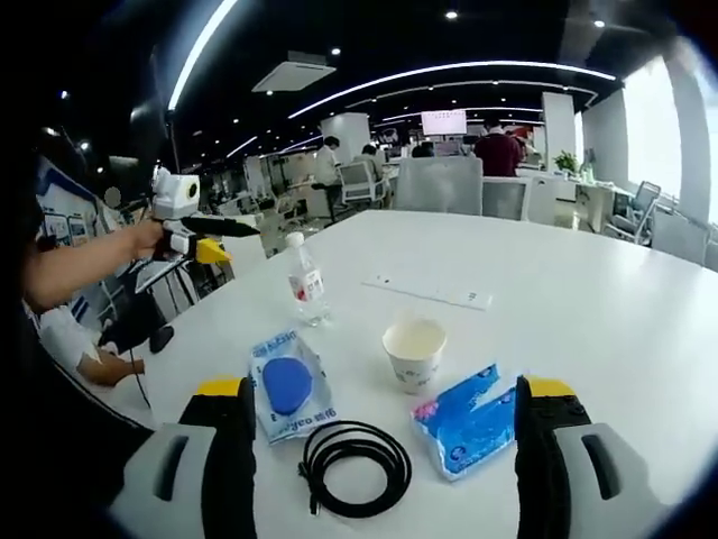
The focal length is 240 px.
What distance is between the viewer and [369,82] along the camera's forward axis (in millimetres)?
3253

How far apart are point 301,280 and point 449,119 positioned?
3.117 meters

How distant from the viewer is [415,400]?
0.285 m

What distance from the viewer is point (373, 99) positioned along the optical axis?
462.2 cm

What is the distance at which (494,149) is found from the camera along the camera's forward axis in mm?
2312

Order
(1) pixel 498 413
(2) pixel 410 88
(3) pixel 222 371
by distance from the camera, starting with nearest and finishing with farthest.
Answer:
(1) pixel 498 413
(3) pixel 222 371
(2) pixel 410 88

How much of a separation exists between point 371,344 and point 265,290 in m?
0.390

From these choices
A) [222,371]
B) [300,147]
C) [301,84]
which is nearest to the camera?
[222,371]

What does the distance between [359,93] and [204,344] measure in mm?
5728

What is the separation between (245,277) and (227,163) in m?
6.446

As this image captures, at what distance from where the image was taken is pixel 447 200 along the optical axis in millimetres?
1120

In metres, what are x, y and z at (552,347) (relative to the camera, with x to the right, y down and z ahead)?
(0.289, 0.122, 0.305)

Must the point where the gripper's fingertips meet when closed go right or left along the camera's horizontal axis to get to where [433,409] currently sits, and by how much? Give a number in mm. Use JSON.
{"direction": "right", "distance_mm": 53}

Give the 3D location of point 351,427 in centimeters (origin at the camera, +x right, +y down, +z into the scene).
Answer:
(-3.5, 19.8, 26.0)

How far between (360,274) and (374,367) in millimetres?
310

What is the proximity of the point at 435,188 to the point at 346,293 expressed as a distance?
0.848 meters

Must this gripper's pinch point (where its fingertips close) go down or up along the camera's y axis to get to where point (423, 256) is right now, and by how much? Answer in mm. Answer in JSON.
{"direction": "up", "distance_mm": 104}

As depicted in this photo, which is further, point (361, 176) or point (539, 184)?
point (361, 176)

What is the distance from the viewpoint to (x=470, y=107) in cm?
459.0

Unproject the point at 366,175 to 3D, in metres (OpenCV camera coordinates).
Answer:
(-0.176, -1.357, 3.091)

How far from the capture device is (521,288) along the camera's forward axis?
46.6 cm

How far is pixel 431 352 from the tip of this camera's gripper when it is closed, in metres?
0.143

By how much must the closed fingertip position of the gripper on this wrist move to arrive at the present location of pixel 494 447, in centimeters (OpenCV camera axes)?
(11.5, 13.4, 5.8)

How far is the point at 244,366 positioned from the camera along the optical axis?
0.368 metres

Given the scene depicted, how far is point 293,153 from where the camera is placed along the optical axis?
17.968ft

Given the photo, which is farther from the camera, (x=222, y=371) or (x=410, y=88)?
(x=410, y=88)

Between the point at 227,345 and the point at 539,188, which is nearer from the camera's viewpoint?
the point at 227,345
